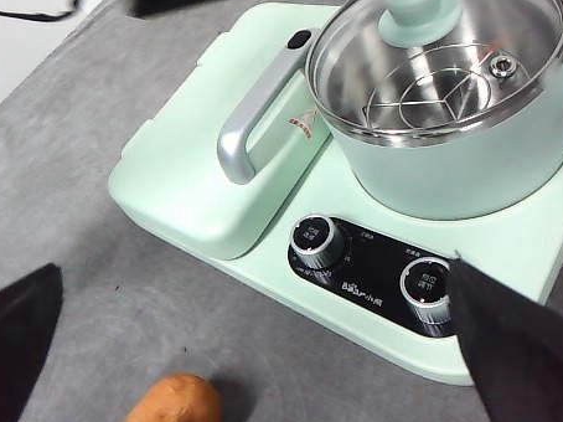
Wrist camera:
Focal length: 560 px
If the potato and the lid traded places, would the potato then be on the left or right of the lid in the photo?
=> right
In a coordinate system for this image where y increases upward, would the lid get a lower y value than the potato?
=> no
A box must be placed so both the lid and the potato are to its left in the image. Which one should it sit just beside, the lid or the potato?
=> the lid
